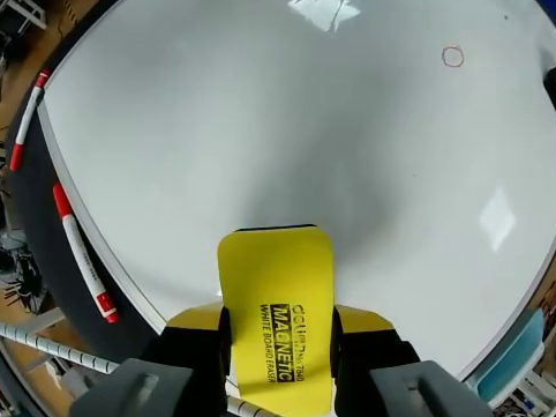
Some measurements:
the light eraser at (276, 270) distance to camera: 9.0 cm.
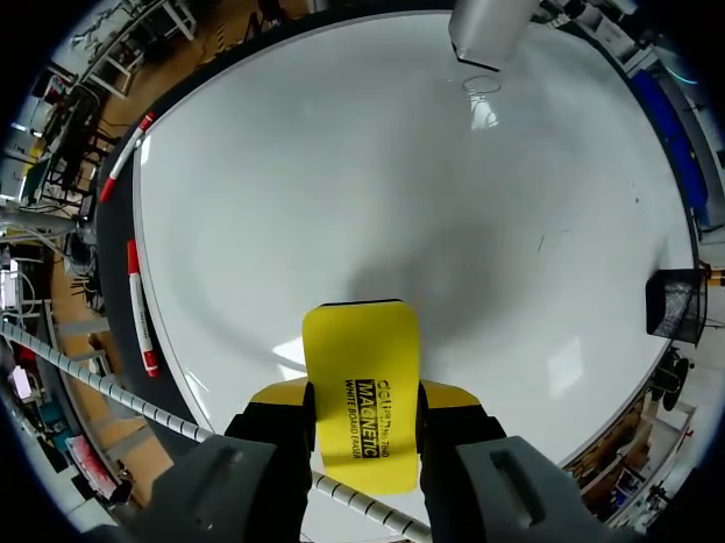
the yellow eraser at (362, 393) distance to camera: 9.0 cm.
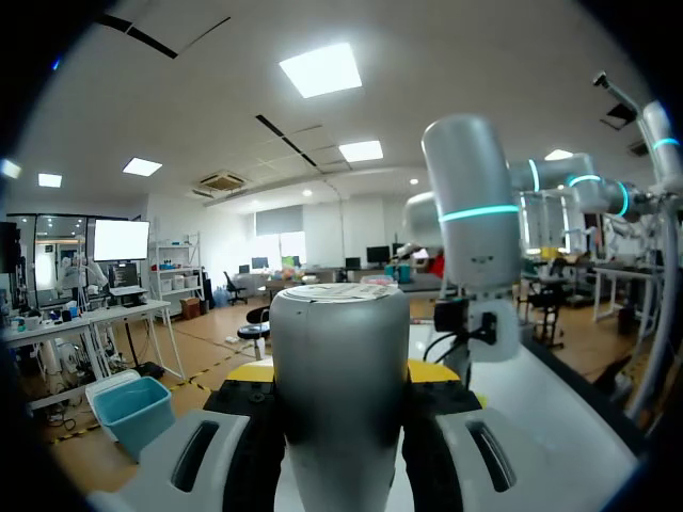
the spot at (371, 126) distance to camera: 249.9 cm.
